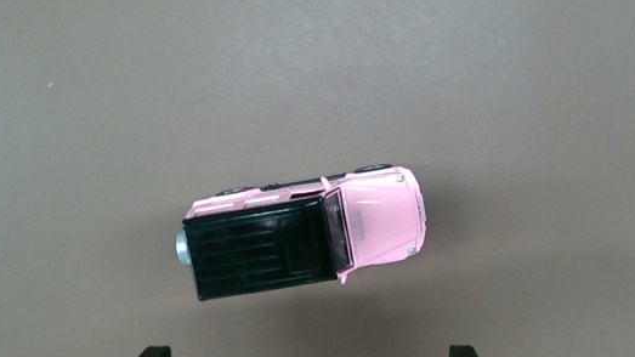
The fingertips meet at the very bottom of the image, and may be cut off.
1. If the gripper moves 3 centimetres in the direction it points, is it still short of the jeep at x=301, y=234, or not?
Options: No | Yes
Yes
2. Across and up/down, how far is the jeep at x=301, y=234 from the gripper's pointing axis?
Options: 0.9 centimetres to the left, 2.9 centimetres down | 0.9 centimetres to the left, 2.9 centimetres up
0.9 centimetres to the left, 2.9 centimetres up
